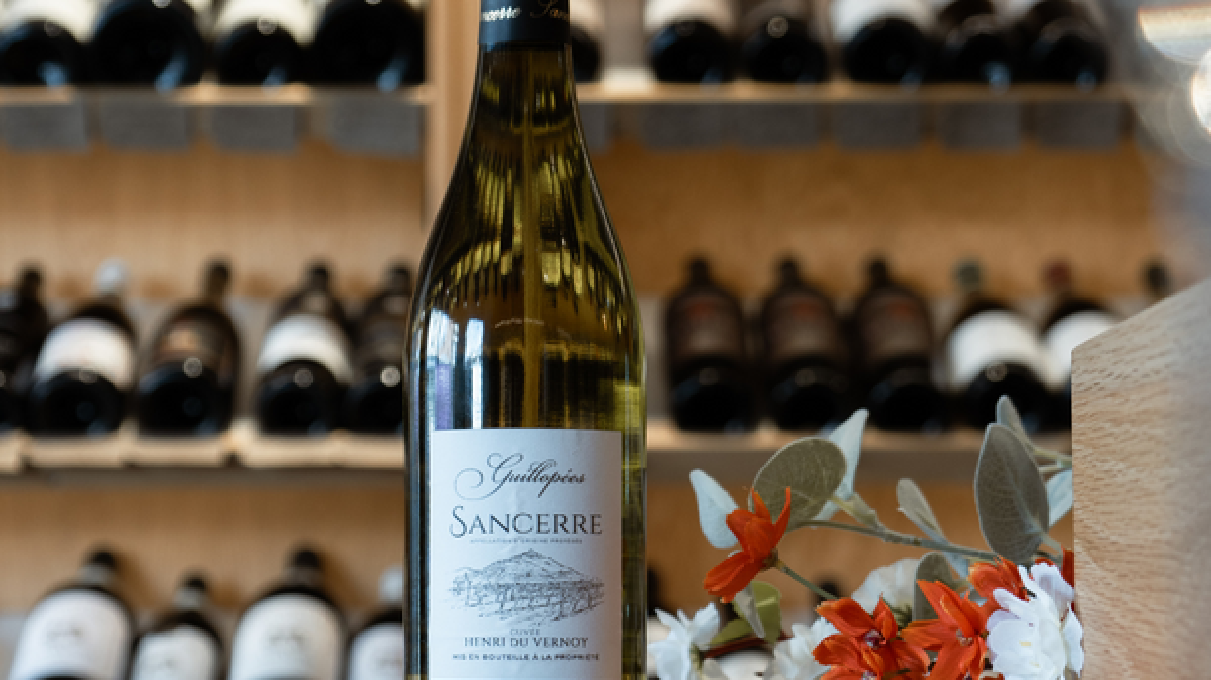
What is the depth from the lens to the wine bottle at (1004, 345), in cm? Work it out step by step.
Opposite edges: (963, 259), (993, 419)
Real size across the line of sight ≈ 16.6 cm
Size in pixels = √((993 − 963)² + (419 − 259)²) = 163 px
Focal length ≈ 1650 px
Depth = focal length × real size ÷ size in pixels = 1650 × 16.6 ÷ 163 = 168.0 cm
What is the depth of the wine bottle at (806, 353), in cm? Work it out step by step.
Opposite edges: (789, 256), (800, 429)
Real size across the line of sight ≈ 18.0 cm
Size in pixels = √((800 − 789)² + (429 − 256)²) = 173 px
Depth = focal length × real size ÷ size in pixels = 1650 × 18.0 ÷ 173 = 171.7 cm
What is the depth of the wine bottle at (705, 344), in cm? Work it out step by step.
Opposite edges: (699, 256), (715, 431)
Real size across the line of sight ≈ 18.5 cm
Size in pixels = √((715 − 699)² + (431 − 256)²) = 176 px
Depth = focal length × real size ÷ size in pixels = 1650 × 18.5 ÷ 176 = 173.4 cm
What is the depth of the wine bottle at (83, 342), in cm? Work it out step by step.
Opposite edges: (109, 259), (71, 435)
Real size across the line of sight ≈ 18.7 cm
Size in pixels = √((109 − 71)² + (435 − 259)²) = 180 px
Depth = focal length × real size ÷ size in pixels = 1650 × 18.7 ÷ 180 = 171.4 cm
